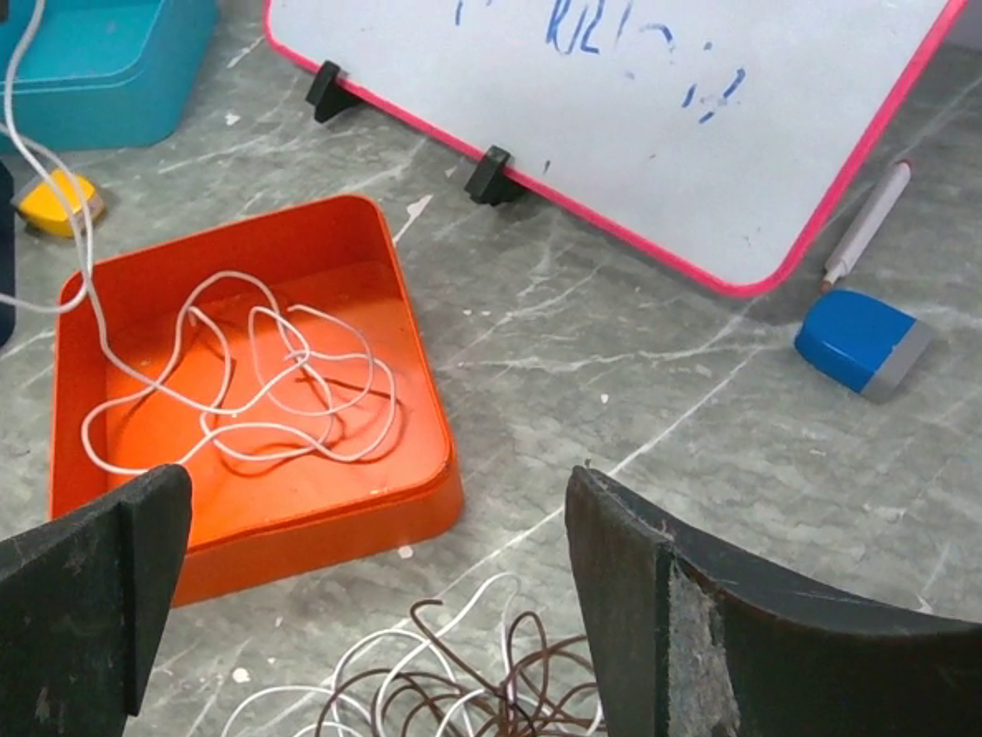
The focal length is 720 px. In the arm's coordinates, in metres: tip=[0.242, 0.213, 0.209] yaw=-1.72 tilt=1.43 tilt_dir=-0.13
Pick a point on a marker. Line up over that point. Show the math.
Marker: at (890, 189)
Spot straight below the gripper: (451, 674)
Gap right in the image ≈ 0.261 m
Gap up in the image ≈ 0.254 m
Image right, in the arm's axes = (cos(yaw), sin(yaw)) = (cos(-1.72), sin(-1.72)) = (-0.149, -0.989)
Image up, in the arm's axes = (-sin(yaw), cos(yaw)) = (0.989, -0.149)
Move = gap right · image right + gap up · image up = 0.261 · (-0.149, -0.989) + 0.254 · (0.989, -0.149) = (0.212, -0.296) m
New position = tip + move = (0.242, 0.213) + (0.212, -0.296) = (0.454, -0.083) m
Length of the move = √(0.212² + (-0.296)²) = 0.364 m
Lined up before moving (within 0.02 m)? 0.364 ≥ 0.02, so no
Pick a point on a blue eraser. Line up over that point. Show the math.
Blue eraser: at (861, 340)
Spot straight below the gripper: (451, 674)
Gap right in the image ≈ 0.209 m
Gap up in the image ≈ 0.146 m
Image right, in the arm's axes = (cos(yaw), sin(yaw)) = (cos(-1.72), sin(-1.72)) = (-0.149, -0.989)
Image up, in the arm's axes = (-sin(yaw), cos(yaw)) = (0.989, -0.149)
Move = gap right · image right + gap up · image up = 0.209 · (-0.149, -0.989) + 0.146 · (0.989, -0.149) = (0.113, -0.228) m
New position = tip + move = (0.242, 0.213) + (0.113, -0.228) = (0.355, -0.015) m
Length of the move = √(0.113² + (-0.228)²) = 0.254 m
Lined up before moving (within 0.02 m)? 0.254 ≥ 0.02, so no
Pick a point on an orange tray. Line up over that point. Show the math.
Orange tray: at (368, 509)
Spot straight below the gripper: (451, 674)
Gap right in the image ≈ -0.030 m
Gap up in the image ≈ 0.059 m
Image right, in the arm's axes = (cos(yaw), sin(yaw)) = (cos(-1.72), sin(-1.72)) = (-0.149, -0.989)
Image up, in the arm's axes = (-sin(yaw), cos(yaw)) = (0.989, -0.149)
Move = gap right · image right + gap up · image up = -0.030 · (-0.149, -0.989) + 0.059 · (0.989, -0.149) = (0.063, 0.021) m
New position = tip + move = (0.242, 0.213) + (0.063, 0.021) = (0.305, 0.234) m
Length of the move = √(0.063² + 0.021²) = 0.066 m
Lined up before moving (within 0.02 m)? 0.066 ≥ 0.02, so no
